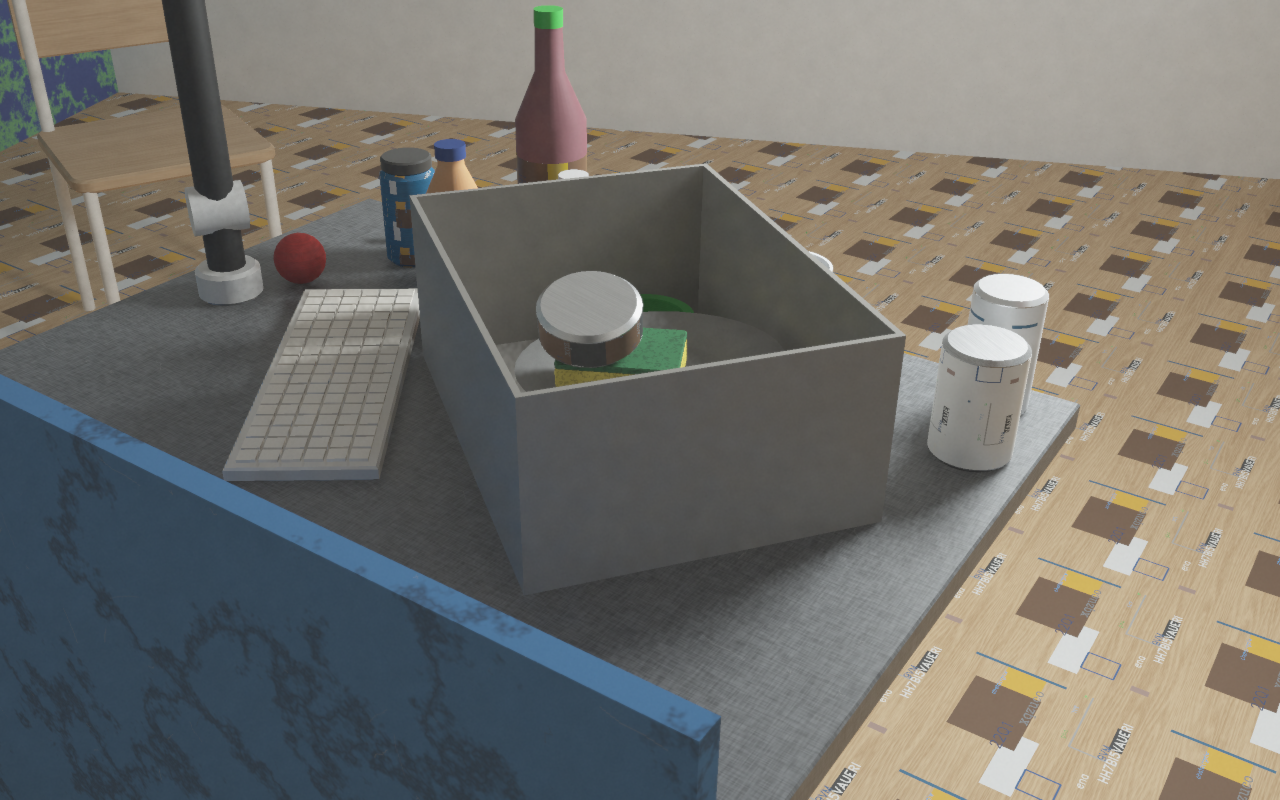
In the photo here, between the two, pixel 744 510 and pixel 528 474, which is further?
pixel 744 510

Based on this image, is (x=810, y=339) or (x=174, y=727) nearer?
(x=174, y=727)

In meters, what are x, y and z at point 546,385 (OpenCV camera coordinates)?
(-0.077, -0.012, 1.027)

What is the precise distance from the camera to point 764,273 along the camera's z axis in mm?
1151

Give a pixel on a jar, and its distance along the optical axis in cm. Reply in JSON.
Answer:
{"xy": [396, 191], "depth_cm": 139.2}

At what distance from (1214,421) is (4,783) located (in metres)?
2.425

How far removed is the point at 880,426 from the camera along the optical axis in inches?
38.11

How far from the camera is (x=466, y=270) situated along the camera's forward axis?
4.010 feet

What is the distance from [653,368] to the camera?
3.247 feet

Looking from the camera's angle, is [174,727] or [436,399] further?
[436,399]

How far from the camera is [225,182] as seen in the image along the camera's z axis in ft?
4.266

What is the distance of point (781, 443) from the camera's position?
0.943 m

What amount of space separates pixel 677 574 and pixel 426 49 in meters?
3.811

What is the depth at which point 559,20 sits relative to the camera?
4.153ft

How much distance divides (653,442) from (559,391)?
0.088 meters

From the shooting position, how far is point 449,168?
120.7 centimetres

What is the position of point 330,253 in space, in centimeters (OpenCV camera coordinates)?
(-36.6, -17.3, 147.6)

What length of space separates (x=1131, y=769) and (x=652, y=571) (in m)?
1.212
